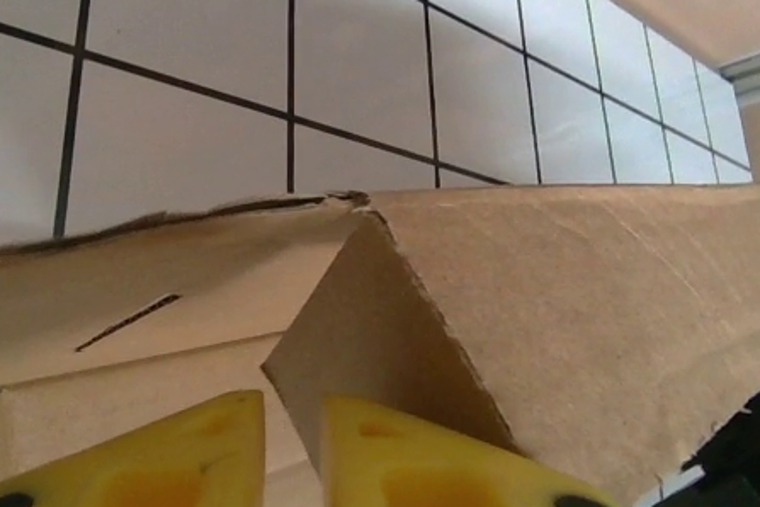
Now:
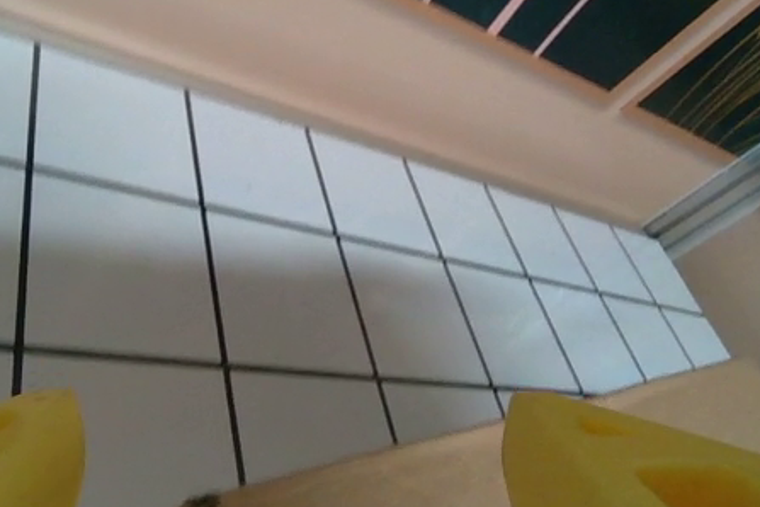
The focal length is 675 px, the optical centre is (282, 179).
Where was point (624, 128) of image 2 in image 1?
out of view
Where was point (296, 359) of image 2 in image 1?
[361, 123]
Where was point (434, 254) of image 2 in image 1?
[517, 45]
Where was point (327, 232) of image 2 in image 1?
out of view
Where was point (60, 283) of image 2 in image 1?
out of view
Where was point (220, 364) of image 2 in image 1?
[285, 112]
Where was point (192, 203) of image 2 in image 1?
out of view
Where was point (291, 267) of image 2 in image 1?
[373, 25]
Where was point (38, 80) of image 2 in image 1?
out of view
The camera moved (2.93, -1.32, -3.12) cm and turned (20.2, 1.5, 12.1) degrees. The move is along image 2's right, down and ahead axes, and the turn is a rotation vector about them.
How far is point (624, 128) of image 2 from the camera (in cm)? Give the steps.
In image 1: out of view, so can't triangulate
Estimated depth ≈ 65.6 cm
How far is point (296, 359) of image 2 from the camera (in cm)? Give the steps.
In image 1: (361, 123)
Lens distortion: small
Corrected for the turn = (361, 123) rotated by (-20.2, -1.5, -12.1) degrees = (357, 349)
Parallax in x = 357 − 296 = 61 px
Pixels from centre = 357 − 282 = 75 px
Depth = (focal length × move right − pixels from centre × move ahead) ÷ parallax = (675 × 2.93 − 75 × (-3.12)) ÷ 61 = (1977.75 − (-234)) ÷ 61 = 2211.75 ÷ 61 = 36.3 cm
